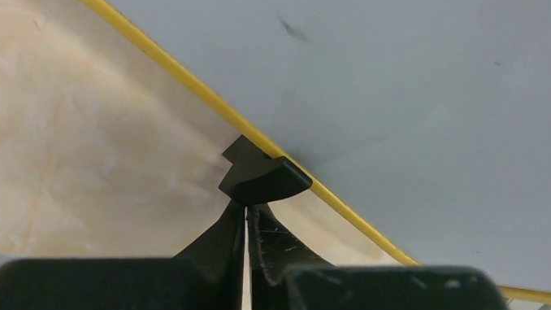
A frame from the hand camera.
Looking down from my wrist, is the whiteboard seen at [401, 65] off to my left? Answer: no
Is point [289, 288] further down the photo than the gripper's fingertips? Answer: Yes.
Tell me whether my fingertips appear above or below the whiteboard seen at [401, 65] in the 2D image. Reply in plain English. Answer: The fingertips appear below the whiteboard seen at [401, 65] in the 2D image.
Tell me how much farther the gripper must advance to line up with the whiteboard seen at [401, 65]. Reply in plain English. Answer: About 3.0 cm, forward only.
